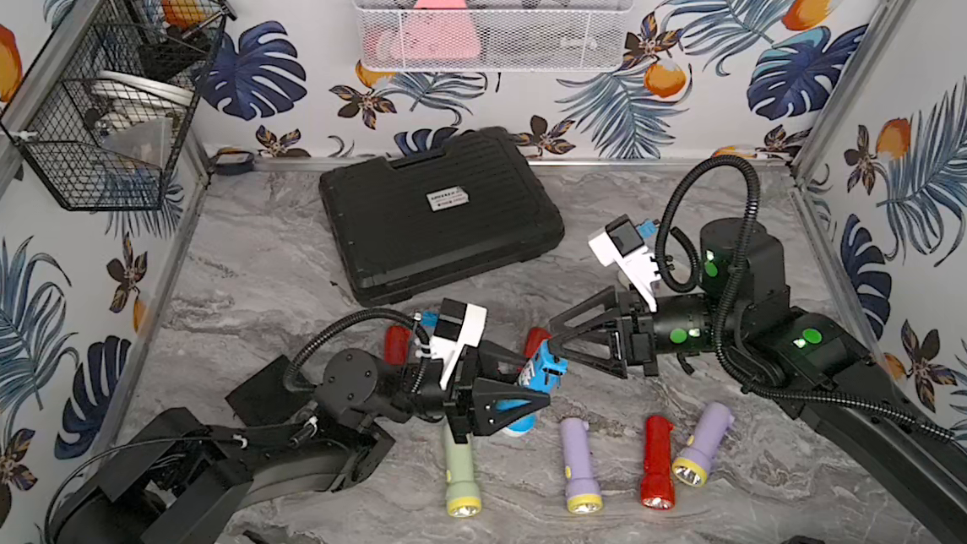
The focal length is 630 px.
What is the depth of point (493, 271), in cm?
108.2
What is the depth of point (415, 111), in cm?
120.1
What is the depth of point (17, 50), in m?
0.768
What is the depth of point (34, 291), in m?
0.805
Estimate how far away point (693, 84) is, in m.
1.150
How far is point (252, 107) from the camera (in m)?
1.185
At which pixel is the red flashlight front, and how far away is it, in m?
(659, 492), 0.820 m
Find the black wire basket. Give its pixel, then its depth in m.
(99, 122), 0.853 m
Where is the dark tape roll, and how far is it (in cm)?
(234, 161), 123.1 cm
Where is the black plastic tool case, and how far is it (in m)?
(407, 222), 1.068 m
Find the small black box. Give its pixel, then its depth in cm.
(247, 399), 89.7 cm
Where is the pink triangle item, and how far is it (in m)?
(440, 28), 0.912 m
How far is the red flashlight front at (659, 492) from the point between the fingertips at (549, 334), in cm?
32.6
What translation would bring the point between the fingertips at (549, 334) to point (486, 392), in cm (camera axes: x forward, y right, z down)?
-3.0, -6.7, 5.2
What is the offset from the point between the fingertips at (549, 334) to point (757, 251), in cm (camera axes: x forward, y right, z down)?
-11.4, 16.4, -9.0
